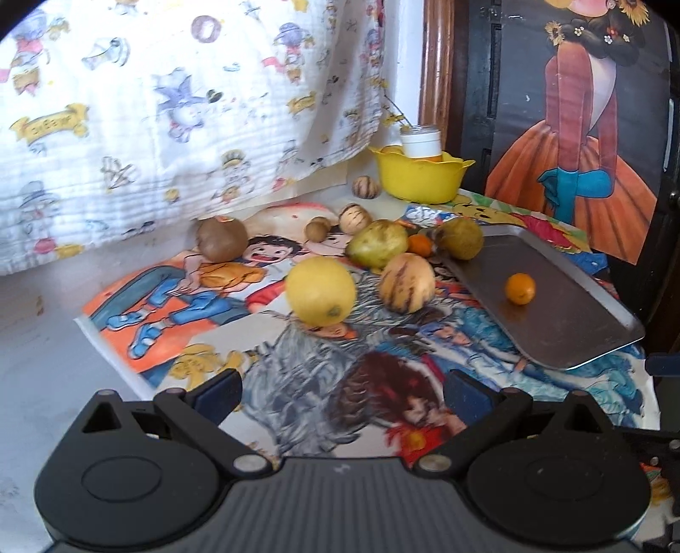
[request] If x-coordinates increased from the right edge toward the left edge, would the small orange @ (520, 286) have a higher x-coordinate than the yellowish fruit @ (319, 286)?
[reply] no
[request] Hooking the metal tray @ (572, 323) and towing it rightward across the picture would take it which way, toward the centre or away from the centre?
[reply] away from the centre
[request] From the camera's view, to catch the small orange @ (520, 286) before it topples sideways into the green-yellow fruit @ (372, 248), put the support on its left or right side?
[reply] left
